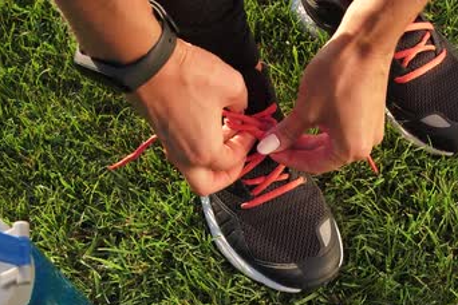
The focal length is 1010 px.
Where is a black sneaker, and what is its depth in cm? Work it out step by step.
Pixel: (272, 212)
Edges: (243, 72), (296, 292)
Apparent span = sqrt((296 - 243)**2 + (292 - 72)**2) = 226 px
True span ~ 20.2 cm
Distance = focal length * true span / apparent span = 1010 * 20.2 / 226 = 90.3 cm
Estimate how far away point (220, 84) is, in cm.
73.5
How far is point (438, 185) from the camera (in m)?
0.942
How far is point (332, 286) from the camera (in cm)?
91.2
